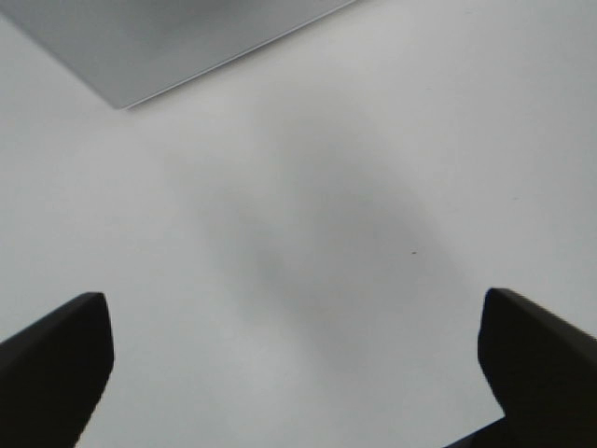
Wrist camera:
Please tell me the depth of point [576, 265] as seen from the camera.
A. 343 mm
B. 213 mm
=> A. 343 mm
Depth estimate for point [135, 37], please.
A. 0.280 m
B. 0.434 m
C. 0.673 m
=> A. 0.280 m
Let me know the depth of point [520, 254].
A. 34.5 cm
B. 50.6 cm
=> A. 34.5 cm
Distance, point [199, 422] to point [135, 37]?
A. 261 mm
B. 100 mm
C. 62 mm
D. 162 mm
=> A. 261 mm
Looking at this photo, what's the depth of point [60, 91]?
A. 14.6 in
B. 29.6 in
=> A. 14.6 in
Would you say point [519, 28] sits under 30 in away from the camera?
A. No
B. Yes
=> B. Yes
